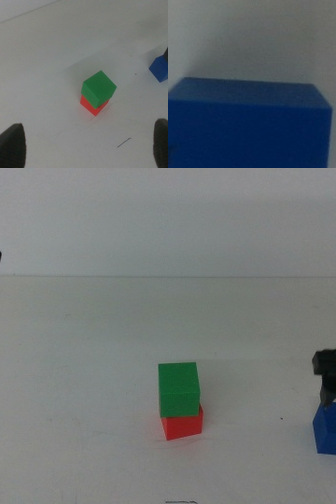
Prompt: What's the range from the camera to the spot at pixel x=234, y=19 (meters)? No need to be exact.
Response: 0.19 metres

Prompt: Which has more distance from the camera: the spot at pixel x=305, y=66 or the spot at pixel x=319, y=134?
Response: The spot at pixel x=305, y=66

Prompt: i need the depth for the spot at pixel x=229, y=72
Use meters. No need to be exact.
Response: 0.20 metres

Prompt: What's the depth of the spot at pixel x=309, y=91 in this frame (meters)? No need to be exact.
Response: 0.19 metres

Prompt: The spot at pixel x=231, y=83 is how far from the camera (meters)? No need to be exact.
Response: 0.19 metres

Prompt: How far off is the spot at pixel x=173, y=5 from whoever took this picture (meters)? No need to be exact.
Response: 0.19 metres

